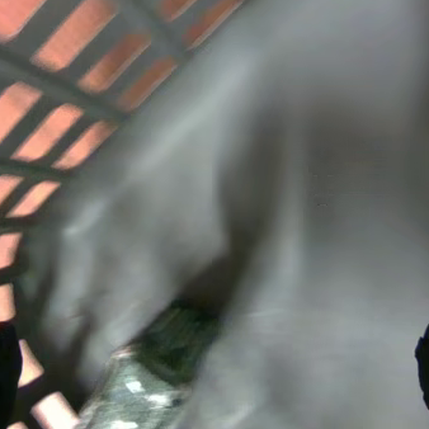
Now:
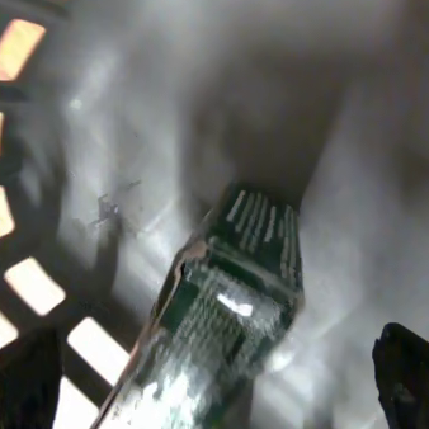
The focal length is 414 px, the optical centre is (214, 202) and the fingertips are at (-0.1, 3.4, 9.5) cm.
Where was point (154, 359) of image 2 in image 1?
[95, 420]
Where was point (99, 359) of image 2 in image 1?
[58, 423]
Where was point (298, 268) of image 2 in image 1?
[196, 369]
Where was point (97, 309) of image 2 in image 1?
[63, 382]
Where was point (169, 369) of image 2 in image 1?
[105, 426]
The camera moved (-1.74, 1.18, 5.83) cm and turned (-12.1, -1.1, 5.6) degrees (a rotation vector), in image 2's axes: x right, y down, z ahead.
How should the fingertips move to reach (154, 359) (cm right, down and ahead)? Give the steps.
In image 1: (95, 420)
Lens distortion: small, but the parallax is too slight for a reliable depth
Depth by eye ≈ 8.5 cm
Right of the camera = (x − centre x) × depth / focal length = (154 − 214) × 8.5 / 414 = -1.2 cm
Down from the camera = (y − centre y) × depth / focal length = (359 − 202) × 8.5 / 414 = 3.2 cm
Offset = (right, down, depth) − fingertips = (-1.2, 3.2, 8.5) − (-0.1, 3.4, 9.5) = (-1.1, -0.2, -1.0) cm
Between the fingers? yes
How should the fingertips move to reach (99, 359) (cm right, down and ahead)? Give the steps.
In image 1: (58, 423)
Lens distortion: small, but the parallax is too slight for a reliable depth
Depth by eye ≈ 13.5 cm
Right of the camera = (x − centre x) × depth / focal length = (99 − 214) × 13.5 / 414 = -3.8 cm
Down from the camera = (y − centre y) × depth / focal length = (359 − 202) × 13.5 / 414 = 5.1 cm
Offset = (right, down, depth) − fingertips = (-3.8, 5.1, 13.5) − (-0.1, 3.4, 9.5) = (-3.7, 1.7, 4.0) cm
Between the fingers? no
